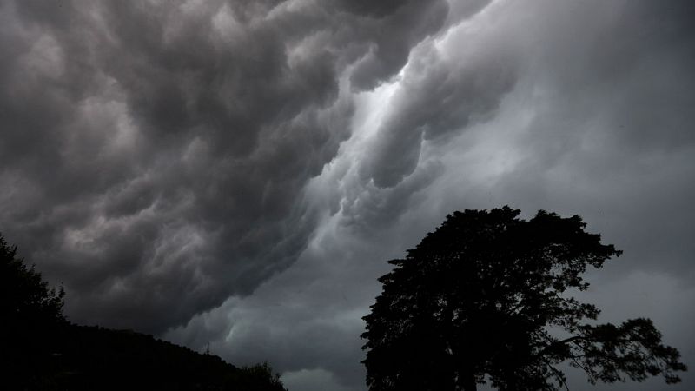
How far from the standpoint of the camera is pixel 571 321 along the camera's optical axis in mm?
18734

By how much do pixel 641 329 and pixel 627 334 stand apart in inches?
25.1

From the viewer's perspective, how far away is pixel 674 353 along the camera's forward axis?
15852mm

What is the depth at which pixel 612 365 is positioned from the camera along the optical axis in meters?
17.1

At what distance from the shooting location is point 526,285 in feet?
66.1

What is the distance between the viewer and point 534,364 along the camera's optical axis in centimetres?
1864

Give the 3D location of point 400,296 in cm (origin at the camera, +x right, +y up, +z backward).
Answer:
(444, -855, -2808)

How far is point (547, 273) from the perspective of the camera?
20.1 metres

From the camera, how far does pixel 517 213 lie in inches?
915

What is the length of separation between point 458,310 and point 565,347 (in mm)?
6291

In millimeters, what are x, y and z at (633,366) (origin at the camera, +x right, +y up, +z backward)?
(14261, -8505, -16562)

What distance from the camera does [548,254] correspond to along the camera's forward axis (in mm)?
20234

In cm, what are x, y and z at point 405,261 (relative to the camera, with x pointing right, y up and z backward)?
(493, -560, -2839)

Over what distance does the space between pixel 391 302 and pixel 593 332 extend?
1442 centimetres

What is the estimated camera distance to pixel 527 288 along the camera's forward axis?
19969mm
